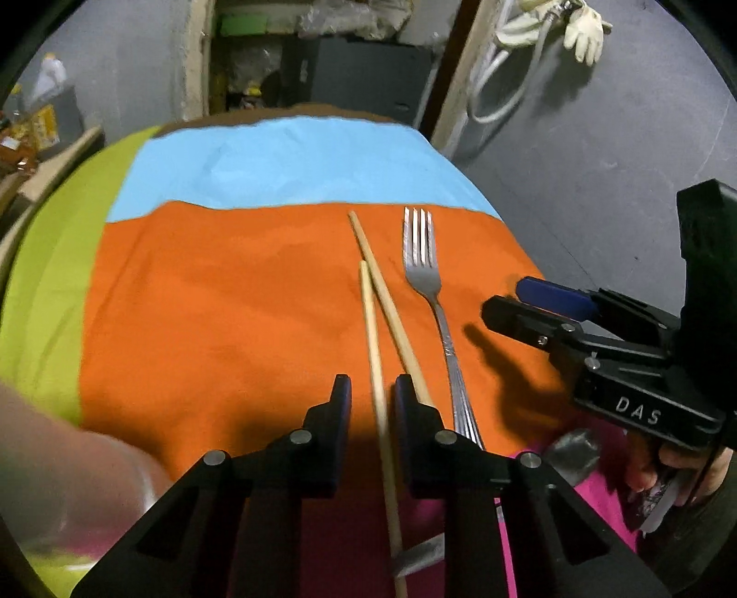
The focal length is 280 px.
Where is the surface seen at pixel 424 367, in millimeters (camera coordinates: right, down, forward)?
(28, 29, 142)

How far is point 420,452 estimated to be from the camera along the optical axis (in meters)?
0.075

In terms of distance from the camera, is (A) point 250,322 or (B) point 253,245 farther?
(B) point 253,245

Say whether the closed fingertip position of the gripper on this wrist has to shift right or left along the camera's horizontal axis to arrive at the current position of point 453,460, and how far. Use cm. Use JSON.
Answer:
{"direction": "right", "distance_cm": 2.4}

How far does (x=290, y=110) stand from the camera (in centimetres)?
29.4

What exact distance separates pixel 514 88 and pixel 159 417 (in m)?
0.956

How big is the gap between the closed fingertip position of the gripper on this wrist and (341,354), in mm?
20

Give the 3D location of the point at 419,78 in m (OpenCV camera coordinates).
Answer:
(0.200, -0.947, 0.850)

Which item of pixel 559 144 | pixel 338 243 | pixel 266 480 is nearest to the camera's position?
pixel 266 480

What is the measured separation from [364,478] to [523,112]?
0.905 metres

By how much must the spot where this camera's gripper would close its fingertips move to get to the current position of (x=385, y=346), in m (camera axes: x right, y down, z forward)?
(0.008, -0.016, 0.014)

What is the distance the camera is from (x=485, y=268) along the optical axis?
19.8 centimetres

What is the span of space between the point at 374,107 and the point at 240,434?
3.839 feet

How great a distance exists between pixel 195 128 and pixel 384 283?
28.9cm

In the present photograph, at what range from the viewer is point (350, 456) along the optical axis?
11.1 cm

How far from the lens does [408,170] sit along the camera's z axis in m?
0.245

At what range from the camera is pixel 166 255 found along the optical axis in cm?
13.6

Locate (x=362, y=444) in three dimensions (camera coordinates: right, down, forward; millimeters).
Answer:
(-3, 59, 115)

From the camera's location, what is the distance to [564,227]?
0.596 m

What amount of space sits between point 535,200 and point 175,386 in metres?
0.853

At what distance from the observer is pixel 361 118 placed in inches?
12.25

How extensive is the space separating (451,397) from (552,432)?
0.240ft

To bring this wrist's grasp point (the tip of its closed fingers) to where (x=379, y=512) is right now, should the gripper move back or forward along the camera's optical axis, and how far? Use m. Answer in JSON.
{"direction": "back", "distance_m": 0.032}

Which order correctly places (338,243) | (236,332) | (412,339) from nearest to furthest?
(236,332)
(412,339)
(338,243)

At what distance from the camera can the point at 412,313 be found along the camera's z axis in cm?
16.2

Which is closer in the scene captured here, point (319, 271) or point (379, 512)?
point (379, 512)

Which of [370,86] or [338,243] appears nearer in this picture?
[338,243]
